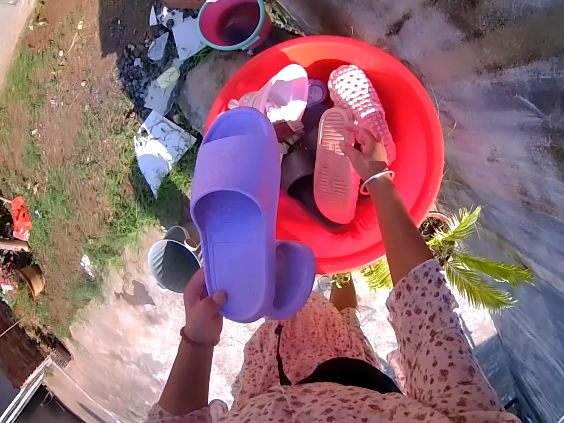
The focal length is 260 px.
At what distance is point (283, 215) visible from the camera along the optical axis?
2.332ft

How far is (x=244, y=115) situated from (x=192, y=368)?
36.4 cm

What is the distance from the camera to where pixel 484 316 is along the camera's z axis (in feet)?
4.51

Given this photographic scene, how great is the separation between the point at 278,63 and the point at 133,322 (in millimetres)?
1927

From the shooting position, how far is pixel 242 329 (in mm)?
1491

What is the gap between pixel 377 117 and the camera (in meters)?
0.58

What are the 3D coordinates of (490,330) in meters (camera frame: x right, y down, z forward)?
(1.579, 0.942, 1.379)

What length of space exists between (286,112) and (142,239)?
44.97 inches

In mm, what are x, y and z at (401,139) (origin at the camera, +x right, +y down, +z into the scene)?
(294, -176, 580)

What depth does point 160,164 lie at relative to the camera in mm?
1161

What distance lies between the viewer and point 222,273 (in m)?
0.32

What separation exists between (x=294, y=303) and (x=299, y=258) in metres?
0.06

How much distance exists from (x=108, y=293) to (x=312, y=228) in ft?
5.46

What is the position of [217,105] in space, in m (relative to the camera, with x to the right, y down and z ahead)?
(-0.146, -0.236, 0.544)

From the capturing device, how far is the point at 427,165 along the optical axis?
18.60 inches

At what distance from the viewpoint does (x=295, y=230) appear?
2.237 ft

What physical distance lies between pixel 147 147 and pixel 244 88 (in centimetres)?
83.5

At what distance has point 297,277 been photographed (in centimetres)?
31.8
